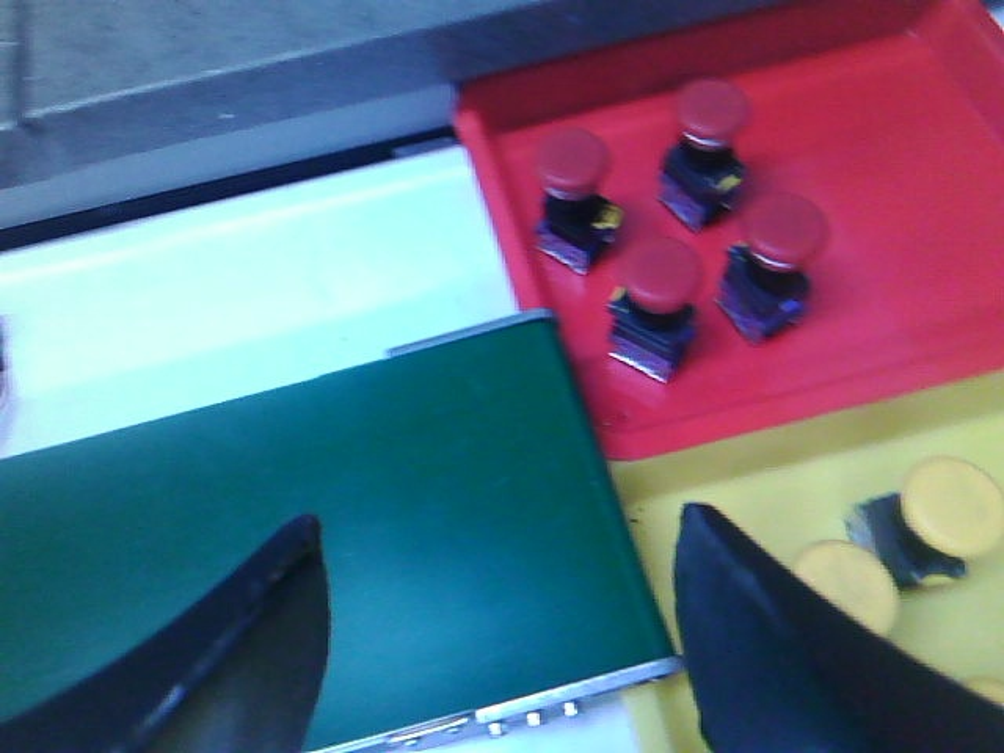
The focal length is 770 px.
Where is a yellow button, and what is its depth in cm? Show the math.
Position in the image: (953, 502)
Edges: (952, 457), (952, 554)
Apparent size = 554 − 457 = 97 px
Real size ≈ 3.7 cm
Depth = focal length × real size / apparent size = 770 × 3.7 / 97 = 29.4 cm
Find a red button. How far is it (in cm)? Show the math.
Position in the image: (664, 273)
Edges: (623, 275), (702, 275)
Apparent size = 702 − 623 = 79 px
Real size ≈ 3.4 cm
Depth = focal length × real size / apparent size = 770 × 3.4 / 79 = 33.1 cm
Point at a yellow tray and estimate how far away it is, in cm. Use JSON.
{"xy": [786, 482], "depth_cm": 37.3}
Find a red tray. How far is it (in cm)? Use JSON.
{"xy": [876, 94], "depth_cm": 47.6}
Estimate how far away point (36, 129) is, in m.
0.390
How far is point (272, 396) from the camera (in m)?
0.336
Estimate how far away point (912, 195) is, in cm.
44.1
